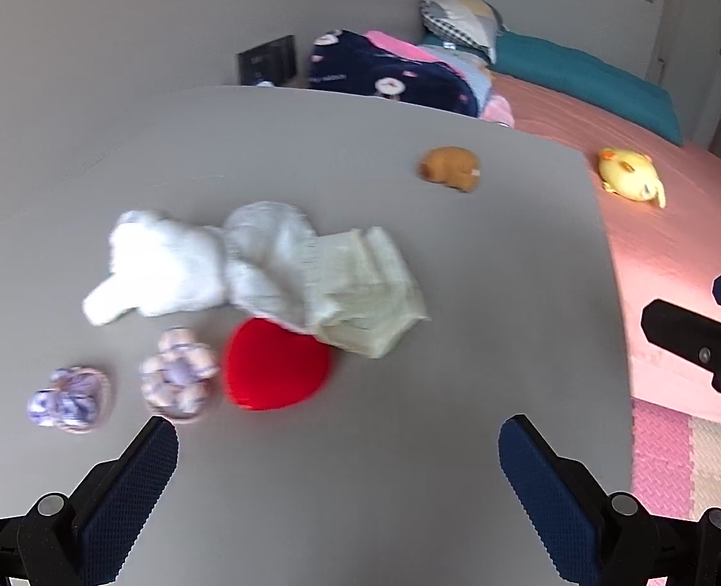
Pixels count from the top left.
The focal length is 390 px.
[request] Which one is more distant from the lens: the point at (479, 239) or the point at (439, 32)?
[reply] The point at (439, 32) is the more distant one.
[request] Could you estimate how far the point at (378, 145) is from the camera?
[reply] The camera is 0.352 m from the point at (378, 145).
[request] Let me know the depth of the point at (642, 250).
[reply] The depth is 0.748 m.
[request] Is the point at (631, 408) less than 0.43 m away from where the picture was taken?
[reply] yes
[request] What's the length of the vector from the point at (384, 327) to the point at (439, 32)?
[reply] 1.854 m
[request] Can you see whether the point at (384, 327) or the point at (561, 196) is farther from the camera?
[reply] The point at (561, 196) is more distant.
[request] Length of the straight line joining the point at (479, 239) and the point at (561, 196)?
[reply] The distance is about 0.127 m.
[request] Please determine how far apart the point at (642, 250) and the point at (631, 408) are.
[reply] That's roughly 0.783 m.
